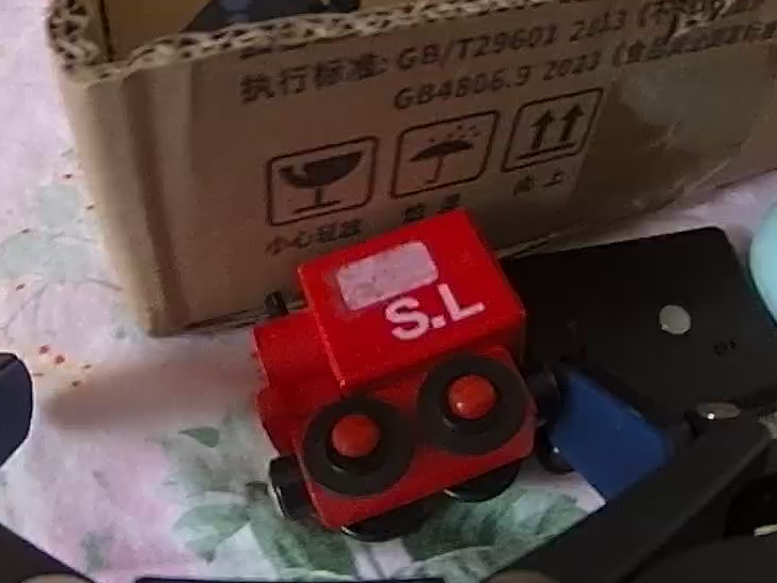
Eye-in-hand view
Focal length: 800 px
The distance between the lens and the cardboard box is 13.5 cm.
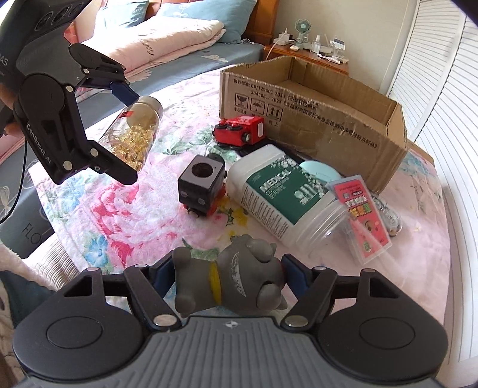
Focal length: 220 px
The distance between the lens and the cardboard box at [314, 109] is 22.0 cm.
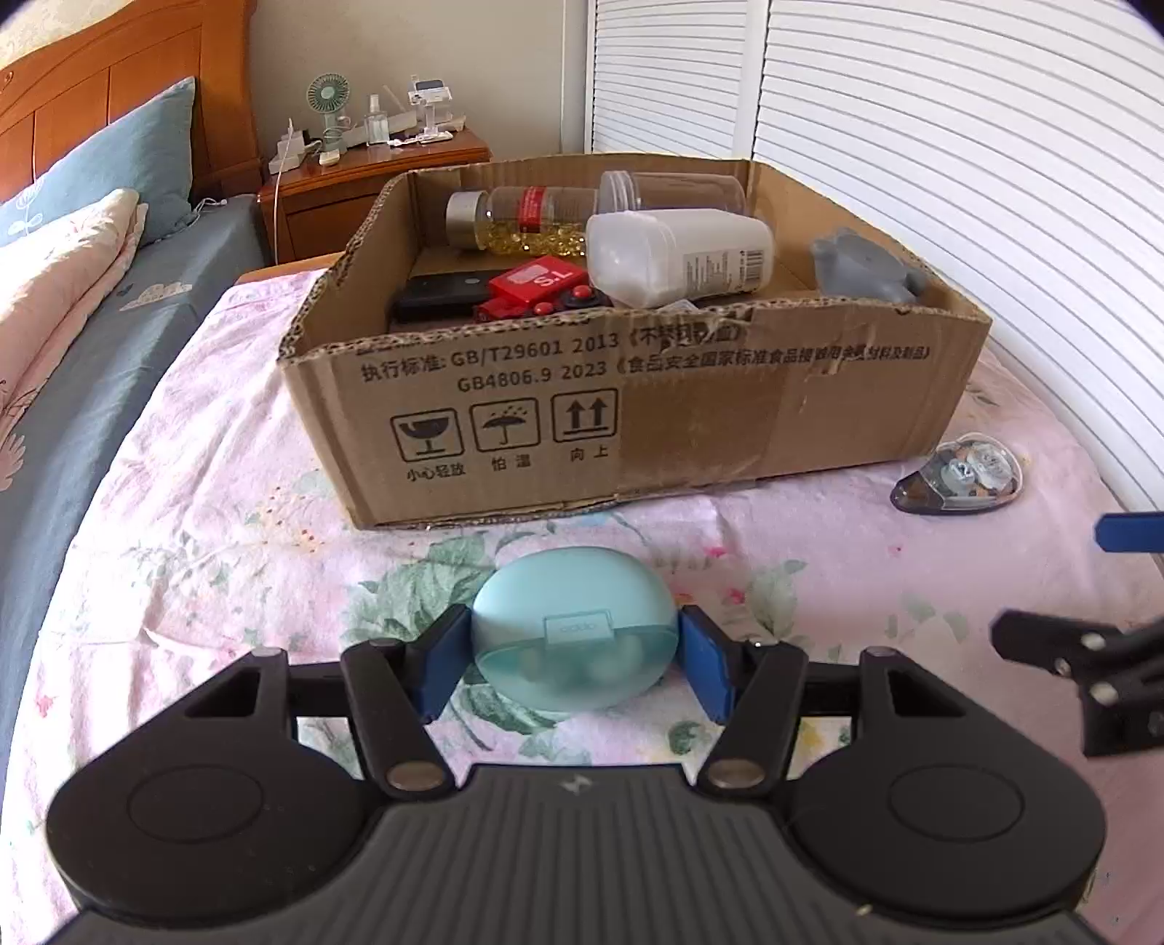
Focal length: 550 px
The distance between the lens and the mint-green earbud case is 13.3 cm.
